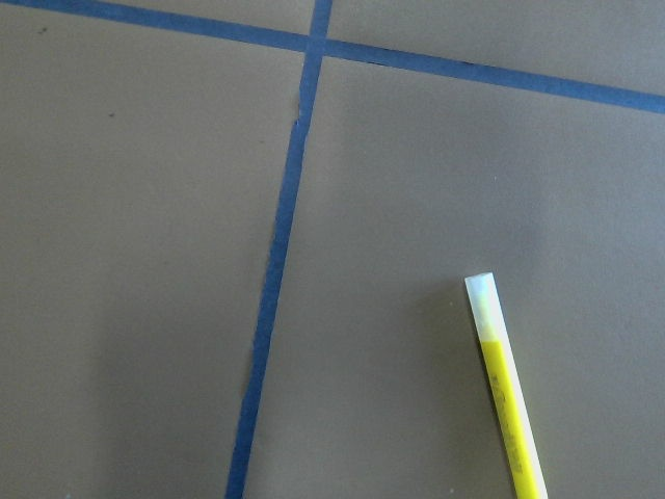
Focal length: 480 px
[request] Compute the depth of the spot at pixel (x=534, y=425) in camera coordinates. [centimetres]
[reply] About 27.1 centimeters
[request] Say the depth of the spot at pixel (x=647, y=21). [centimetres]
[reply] About 27.8 centimeters
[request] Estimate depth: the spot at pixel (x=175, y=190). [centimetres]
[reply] About 27.6 centimeters
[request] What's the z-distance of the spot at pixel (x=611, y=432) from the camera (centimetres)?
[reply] About 27.1 centimeters
